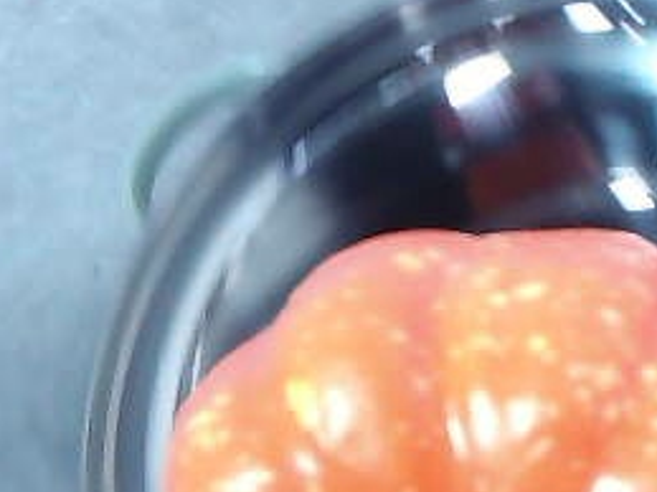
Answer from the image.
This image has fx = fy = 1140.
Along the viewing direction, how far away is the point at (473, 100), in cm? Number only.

32.1

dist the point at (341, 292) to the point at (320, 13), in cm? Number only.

43.0

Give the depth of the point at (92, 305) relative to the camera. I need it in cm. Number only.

48.7

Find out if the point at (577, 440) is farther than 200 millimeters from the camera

no

